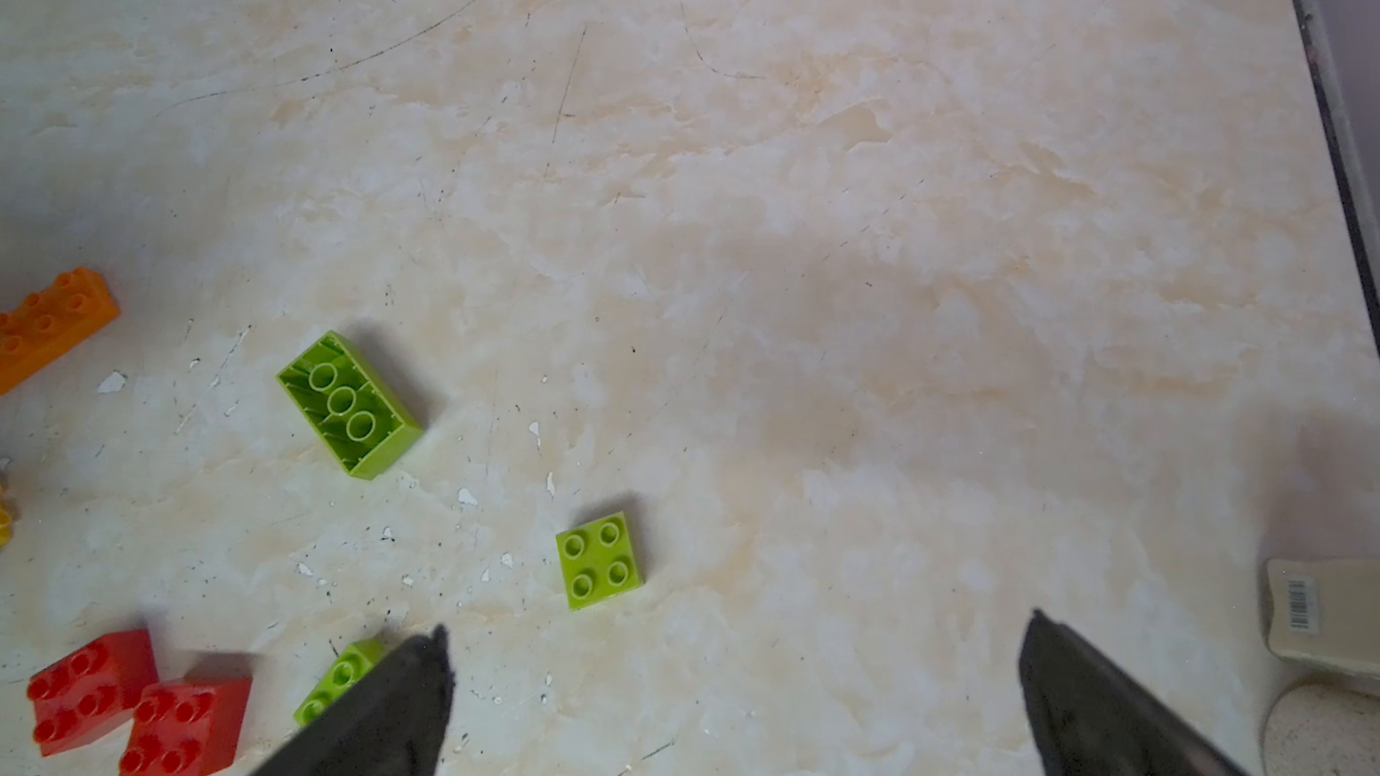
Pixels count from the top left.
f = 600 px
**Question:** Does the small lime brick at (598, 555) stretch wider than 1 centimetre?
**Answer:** yes

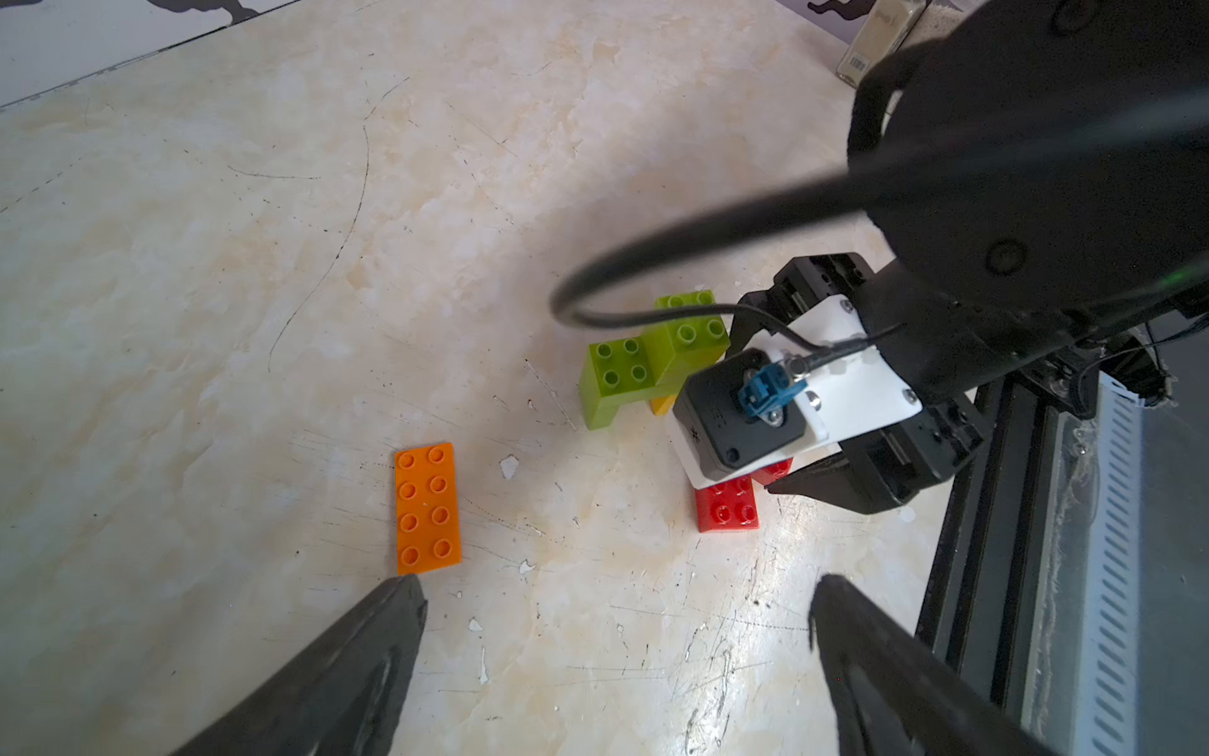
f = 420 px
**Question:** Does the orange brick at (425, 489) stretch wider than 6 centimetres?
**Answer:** no

